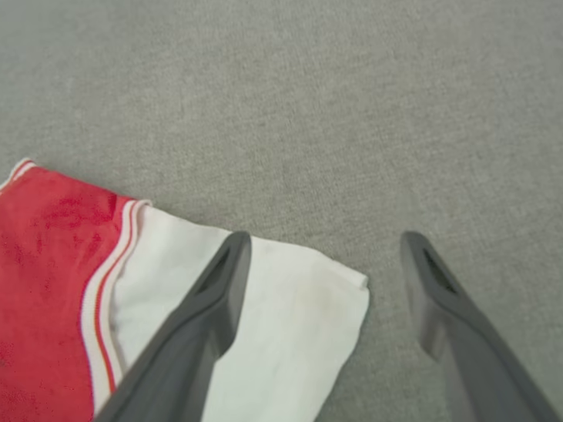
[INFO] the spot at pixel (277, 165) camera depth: 20.1cm
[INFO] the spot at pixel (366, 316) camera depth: 16.1cm
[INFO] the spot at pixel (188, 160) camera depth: 21.5cm
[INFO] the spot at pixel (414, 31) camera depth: 22.0cm
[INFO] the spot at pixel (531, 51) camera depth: 19.6cm
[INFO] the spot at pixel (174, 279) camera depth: 17.9cm
